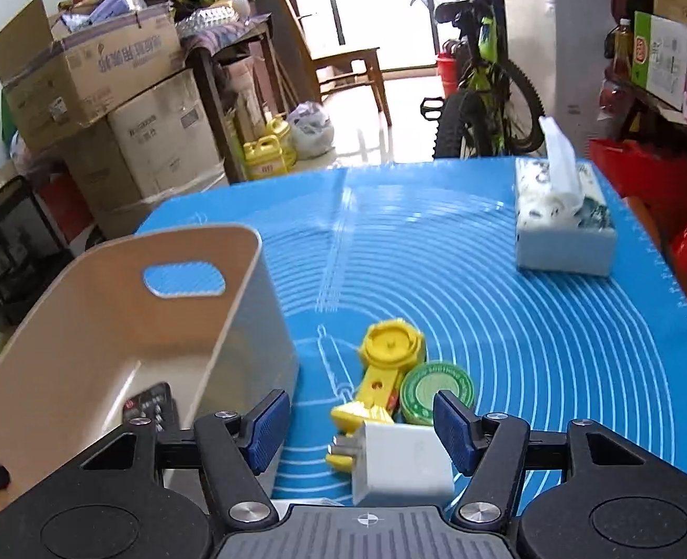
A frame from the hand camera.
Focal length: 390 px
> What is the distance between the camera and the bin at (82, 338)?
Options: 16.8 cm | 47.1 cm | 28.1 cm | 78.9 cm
28.1 cm
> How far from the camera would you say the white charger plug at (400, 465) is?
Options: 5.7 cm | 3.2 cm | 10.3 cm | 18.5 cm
18.5 cm
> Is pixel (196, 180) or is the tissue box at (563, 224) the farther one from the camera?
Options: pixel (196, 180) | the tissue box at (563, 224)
pixel (196, 180)
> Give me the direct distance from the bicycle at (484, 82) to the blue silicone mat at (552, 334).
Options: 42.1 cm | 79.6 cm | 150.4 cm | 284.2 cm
79.6 cm
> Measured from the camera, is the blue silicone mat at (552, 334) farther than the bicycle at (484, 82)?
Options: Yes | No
No
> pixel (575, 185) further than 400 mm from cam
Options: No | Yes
No
